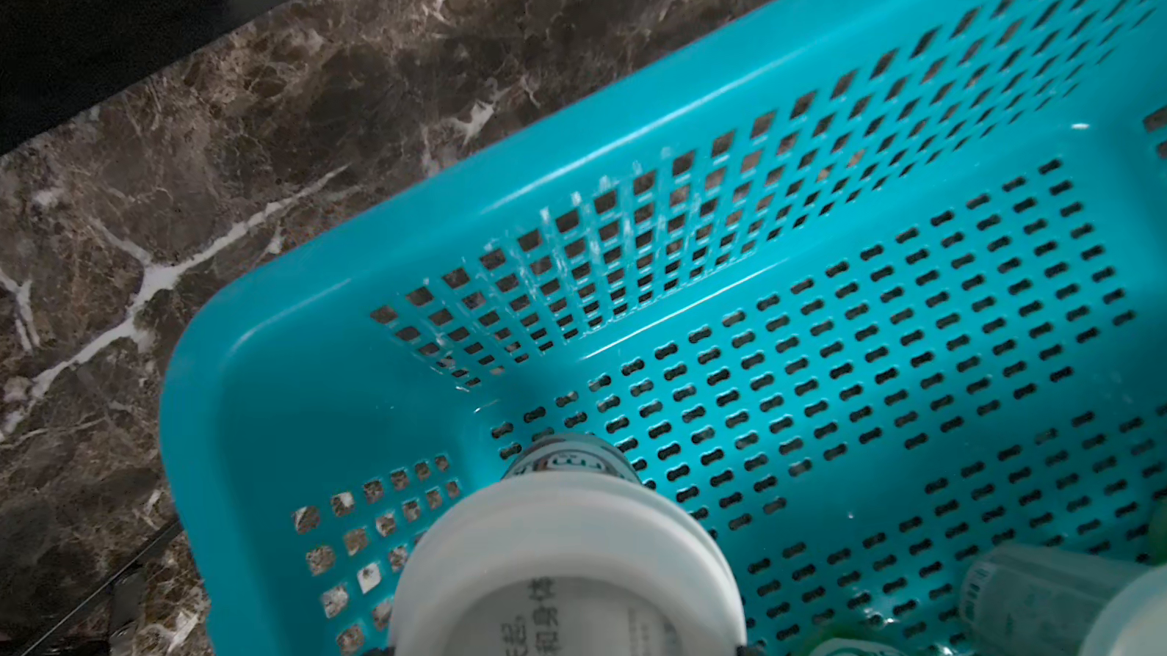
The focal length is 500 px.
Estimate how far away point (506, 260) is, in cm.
12.8
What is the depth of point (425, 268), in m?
0.116
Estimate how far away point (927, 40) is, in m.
0.121
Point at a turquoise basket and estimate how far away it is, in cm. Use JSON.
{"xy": [887, 263], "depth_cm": 19.6}
